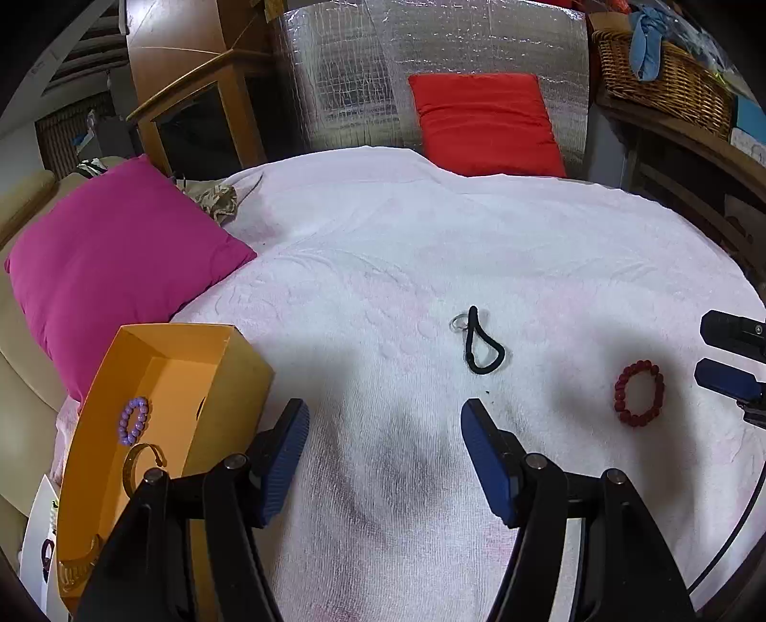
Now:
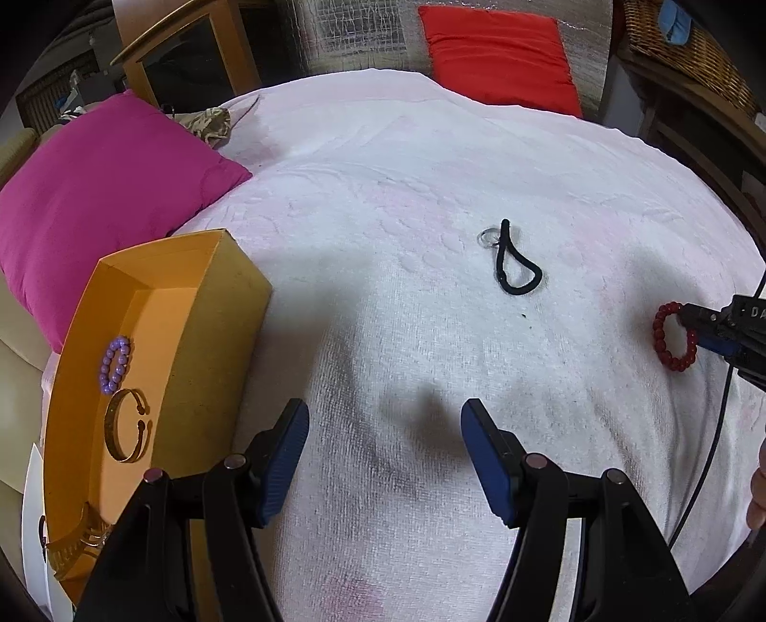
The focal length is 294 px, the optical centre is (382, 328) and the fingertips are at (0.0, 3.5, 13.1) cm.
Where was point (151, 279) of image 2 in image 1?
[167, 350]
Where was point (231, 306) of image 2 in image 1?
[239, 388]
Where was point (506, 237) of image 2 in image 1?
[474, 321]
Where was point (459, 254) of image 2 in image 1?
[432, 340]
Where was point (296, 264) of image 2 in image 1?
[292, 350]
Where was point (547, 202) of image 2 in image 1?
[515, 282]
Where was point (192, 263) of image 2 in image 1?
[206, 345]
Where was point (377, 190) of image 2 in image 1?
[363, 281]
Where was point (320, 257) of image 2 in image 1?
[312, 345]
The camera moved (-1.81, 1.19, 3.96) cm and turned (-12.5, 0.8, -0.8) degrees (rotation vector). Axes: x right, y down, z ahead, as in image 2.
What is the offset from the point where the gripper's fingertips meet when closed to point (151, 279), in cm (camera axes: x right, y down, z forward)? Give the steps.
Same point in image 1: (167, 350)
Lens distortion: too large to triangulate
Depth ~ 20.5 cm
Right of the camera ~ -21.1 cm
Down from the camera ~ -4.5 cm
From the fingertips = (right, down, depth) - fingertips = (-21.1, -4.5, 20.5) - (0.0, 3.5, 13.1) = (-21.1, -8.0, 7.4) cm
Between the fingers? no
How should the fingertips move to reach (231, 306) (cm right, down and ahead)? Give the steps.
Same point in image 1: (239, 388)
Lens distortion: too large to triangulate
Depth ~ 14.9 cm
Right of the camera ~ -8.4 cm
Down from the camera ~ -1.2 cm
From the fingertips = (right, down, depth) - fingertips = (-8.4, -1.2, 14.9) - (0.0, 3.5, 13.1) = (-8.4, -4.7, 1.8) cm
Between the fingers? no
